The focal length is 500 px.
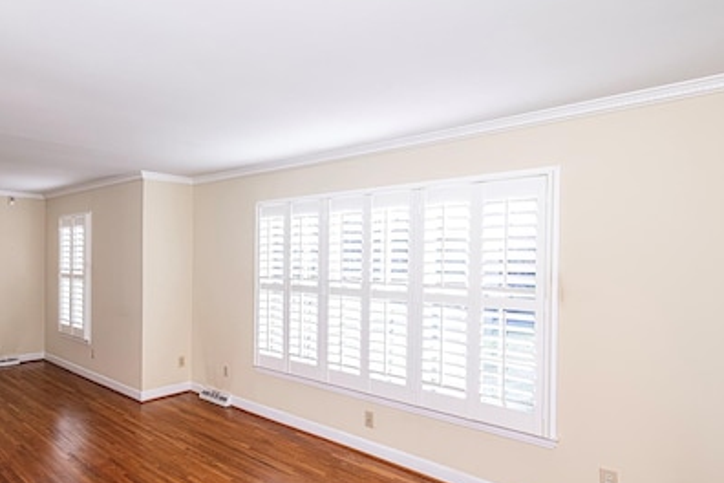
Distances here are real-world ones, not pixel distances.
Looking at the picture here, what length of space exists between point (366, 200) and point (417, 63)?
6.02 ft

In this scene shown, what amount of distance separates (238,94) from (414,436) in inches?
110

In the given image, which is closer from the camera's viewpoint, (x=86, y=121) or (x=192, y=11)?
(x=192, y=11)

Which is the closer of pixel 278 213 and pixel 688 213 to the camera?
pixel 688 213

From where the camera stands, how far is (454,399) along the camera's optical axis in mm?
3650

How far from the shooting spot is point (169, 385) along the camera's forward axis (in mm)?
5391

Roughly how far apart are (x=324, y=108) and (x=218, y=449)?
288cm

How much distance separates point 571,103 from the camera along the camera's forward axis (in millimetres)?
3236

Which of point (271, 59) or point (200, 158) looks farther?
point (200, 158)

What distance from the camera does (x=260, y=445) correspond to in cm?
417

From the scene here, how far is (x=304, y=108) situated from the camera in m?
3.07

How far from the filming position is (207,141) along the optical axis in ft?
12.5

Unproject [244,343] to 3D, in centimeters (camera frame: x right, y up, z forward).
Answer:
(-126, -107, 511)

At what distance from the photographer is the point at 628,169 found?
3161mm

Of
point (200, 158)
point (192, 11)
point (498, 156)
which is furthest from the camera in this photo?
point (200, 158)

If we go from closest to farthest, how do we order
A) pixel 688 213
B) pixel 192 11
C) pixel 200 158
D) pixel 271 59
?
pixel 192 11 < pixel 271 59 < pixel 688 213 < pixel 200 158

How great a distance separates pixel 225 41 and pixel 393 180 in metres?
2.18

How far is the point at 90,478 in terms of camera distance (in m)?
3.30

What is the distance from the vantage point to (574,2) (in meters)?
1.94

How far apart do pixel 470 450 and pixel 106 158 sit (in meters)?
3.89

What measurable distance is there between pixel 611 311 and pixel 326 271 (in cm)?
214

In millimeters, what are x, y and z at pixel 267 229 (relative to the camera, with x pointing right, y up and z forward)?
(-958, 119, 4892)

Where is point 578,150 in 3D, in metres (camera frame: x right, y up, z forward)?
(1.26, 0.54, 3.31)
